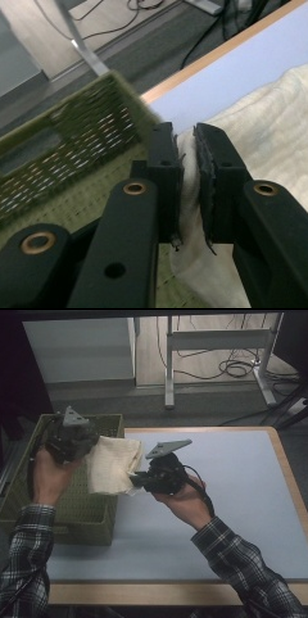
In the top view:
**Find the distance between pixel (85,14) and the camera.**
195.0cm.

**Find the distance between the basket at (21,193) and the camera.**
35.9cm.

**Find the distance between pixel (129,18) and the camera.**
183.3cm.

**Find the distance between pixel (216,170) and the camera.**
8.3cm.

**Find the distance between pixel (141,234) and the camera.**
6.1cm.

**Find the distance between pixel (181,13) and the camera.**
174.1cm.

